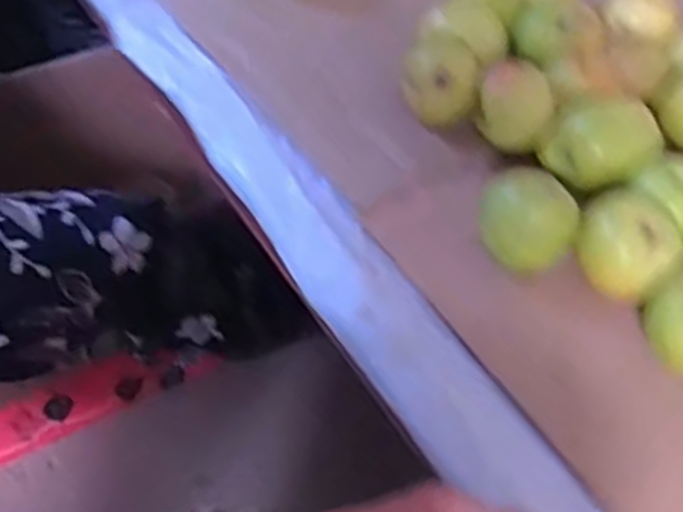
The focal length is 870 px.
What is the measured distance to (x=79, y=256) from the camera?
63.4 centimetres

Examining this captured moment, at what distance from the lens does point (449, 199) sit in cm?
57.5

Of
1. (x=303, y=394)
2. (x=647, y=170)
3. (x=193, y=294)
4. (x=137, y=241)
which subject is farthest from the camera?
(x=303, y=394)

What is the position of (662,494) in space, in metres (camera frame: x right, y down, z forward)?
(0.170, 0.126, 0.458)

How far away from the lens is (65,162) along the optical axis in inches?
35.93

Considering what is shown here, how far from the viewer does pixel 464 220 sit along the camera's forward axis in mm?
562

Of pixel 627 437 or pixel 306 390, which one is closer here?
pixel 627 437

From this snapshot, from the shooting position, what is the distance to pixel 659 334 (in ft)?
1.61

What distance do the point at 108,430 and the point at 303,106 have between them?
46.9cm

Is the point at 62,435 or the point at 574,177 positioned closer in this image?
the point at 574,177

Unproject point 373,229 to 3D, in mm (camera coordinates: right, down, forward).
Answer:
(21, -17, 565)

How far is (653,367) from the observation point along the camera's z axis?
49.0 centimetres

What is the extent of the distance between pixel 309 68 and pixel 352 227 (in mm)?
173

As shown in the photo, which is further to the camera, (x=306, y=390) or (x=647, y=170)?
(x=306, y=390)

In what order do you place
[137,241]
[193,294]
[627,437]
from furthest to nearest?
1. [193,294]
2. [137,241]
3. [627,437]

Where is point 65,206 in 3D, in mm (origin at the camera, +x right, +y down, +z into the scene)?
(-205, -37, 650)

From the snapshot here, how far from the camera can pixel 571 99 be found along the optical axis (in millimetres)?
596

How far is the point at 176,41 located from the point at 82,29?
1.480 ft

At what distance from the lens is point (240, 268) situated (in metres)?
0.73

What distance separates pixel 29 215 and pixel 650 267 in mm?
429

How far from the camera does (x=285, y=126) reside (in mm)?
622

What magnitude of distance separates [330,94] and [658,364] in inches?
12.14

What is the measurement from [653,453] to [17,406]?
597mm
